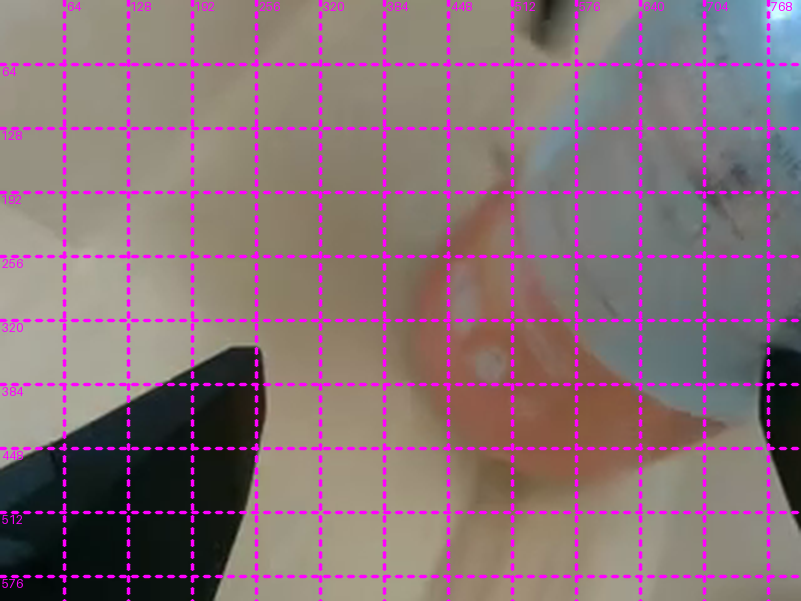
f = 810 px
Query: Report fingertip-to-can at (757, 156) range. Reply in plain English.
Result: roughly 4.2 centimeters
